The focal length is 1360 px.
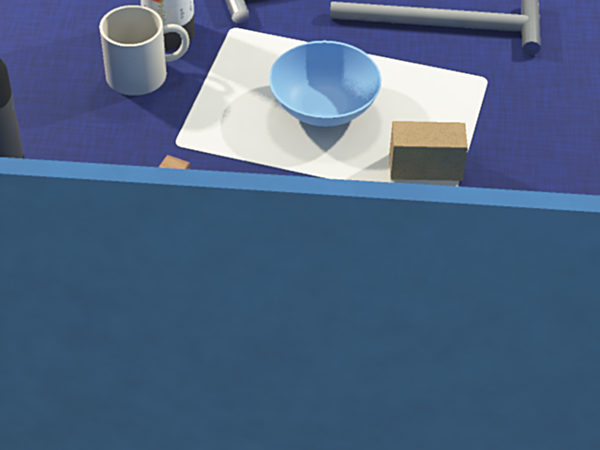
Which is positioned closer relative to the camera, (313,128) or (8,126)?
(8,126)

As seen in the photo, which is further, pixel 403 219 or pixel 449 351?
pixel 449 351

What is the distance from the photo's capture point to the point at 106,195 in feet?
4.047

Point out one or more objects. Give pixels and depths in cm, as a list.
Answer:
- mug (140, 59): 190.5 cm
- hammer (450, 19): 204.5 cm

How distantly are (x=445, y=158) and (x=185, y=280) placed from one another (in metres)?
0.602

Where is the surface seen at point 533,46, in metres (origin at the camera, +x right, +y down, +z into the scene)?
(0.345, -0.263, 2.011)

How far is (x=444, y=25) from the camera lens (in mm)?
2053

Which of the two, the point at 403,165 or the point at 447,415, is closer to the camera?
the point at 447,415

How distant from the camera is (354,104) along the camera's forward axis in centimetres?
193.7

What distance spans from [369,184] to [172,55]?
2.681 feet

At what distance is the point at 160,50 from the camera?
1926 millimetres

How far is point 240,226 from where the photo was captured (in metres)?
1.252

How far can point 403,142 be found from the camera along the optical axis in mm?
1806

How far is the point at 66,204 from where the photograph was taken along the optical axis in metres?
1.247

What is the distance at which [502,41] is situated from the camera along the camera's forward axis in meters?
2.043

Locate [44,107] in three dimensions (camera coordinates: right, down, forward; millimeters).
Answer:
(-362, -167, 1934)

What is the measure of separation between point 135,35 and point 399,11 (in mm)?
397

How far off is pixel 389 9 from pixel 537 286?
859 mm
